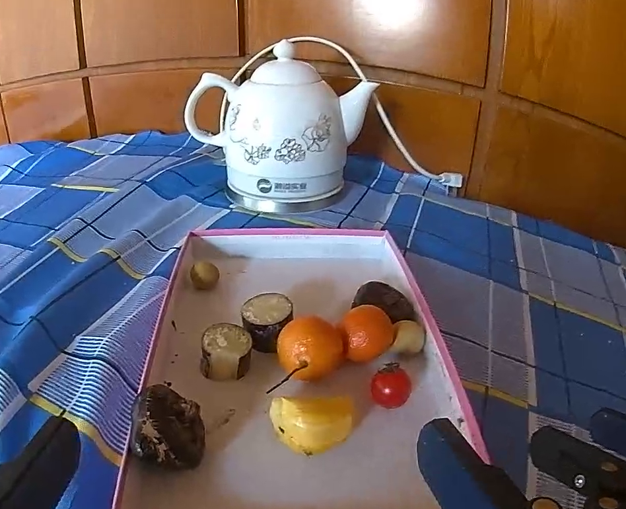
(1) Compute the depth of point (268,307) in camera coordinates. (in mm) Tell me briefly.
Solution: I'd say 279 mm.
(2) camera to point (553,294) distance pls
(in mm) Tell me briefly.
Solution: The camera is 386 mm from point (553,294).
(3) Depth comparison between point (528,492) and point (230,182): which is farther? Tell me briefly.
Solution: Point (230,182), I'd say.
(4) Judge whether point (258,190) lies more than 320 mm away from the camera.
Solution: yes
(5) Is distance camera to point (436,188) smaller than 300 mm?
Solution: no
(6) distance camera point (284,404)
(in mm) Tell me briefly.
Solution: The depth is 205 mm.
